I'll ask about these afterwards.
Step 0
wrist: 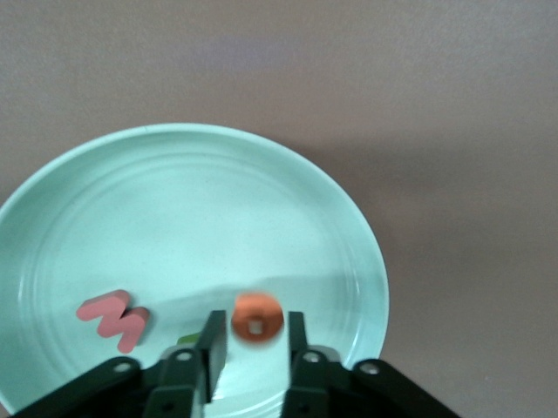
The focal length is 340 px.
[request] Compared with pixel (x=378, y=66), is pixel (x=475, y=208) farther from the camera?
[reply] Yep.
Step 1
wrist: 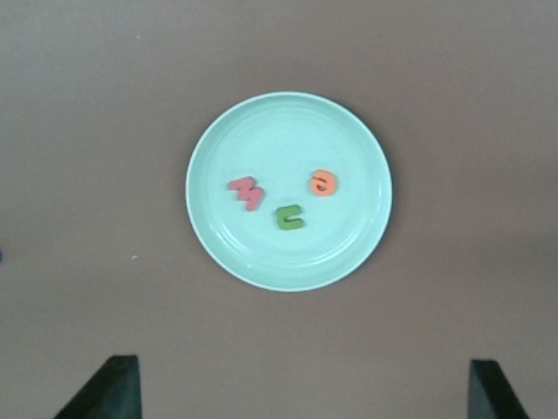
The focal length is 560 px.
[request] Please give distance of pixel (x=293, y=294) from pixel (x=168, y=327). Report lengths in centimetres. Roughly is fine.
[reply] I'd say 14 centimeters.
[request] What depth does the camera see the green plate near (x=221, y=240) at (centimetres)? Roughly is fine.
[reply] 58 centimeters, roughly.
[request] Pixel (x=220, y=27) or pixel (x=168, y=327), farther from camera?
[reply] Looks like pixel (x=168, y=327).
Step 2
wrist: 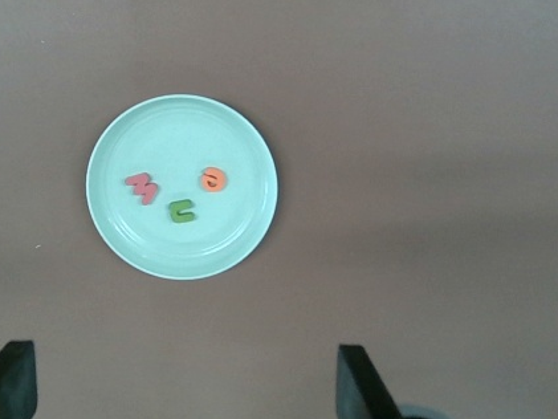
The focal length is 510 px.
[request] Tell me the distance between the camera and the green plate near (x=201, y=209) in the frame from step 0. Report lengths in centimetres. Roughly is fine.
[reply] Maybe 17 centimeters.
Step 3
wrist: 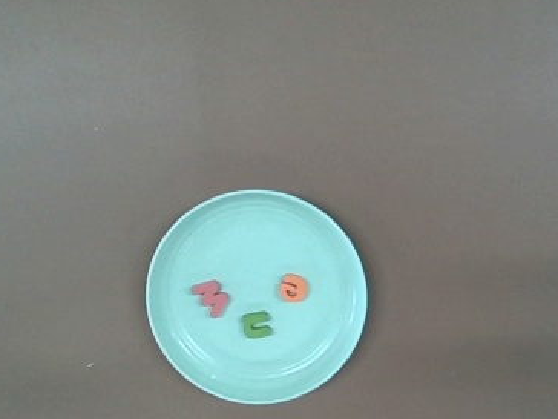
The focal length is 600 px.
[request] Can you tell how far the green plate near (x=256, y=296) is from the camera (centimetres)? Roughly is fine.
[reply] The depth is 55 centimeters.
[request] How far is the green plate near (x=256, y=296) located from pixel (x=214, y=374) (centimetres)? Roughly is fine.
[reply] roughly 8 centimeters
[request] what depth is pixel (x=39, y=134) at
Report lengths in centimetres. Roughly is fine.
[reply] 55 centimeters, roughly.
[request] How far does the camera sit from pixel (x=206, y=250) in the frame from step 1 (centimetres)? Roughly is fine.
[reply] It's about 60 centimeters away.
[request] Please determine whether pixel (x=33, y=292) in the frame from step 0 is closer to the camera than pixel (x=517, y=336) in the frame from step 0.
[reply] Yep.
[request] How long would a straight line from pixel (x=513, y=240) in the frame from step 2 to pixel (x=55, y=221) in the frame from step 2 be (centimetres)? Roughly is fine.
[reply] Around 51 centimeters, point to point.
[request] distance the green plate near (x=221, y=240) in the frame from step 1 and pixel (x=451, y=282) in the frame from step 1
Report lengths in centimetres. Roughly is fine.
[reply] Somewhere around 24 centimeters.
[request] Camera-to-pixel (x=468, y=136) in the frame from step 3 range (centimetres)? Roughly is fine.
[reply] Roughly 53 centimeters from the viewpoint.
